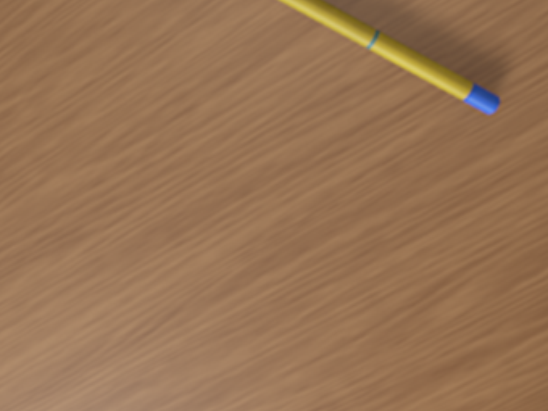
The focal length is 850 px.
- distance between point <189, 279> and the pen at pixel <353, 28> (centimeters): 14.2
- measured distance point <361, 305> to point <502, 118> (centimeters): 10.9
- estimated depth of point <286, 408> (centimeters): 44.2
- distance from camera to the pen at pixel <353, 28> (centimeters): 36.9
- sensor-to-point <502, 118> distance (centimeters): 39.3
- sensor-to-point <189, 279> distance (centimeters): 41.5
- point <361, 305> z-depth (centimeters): 42.3
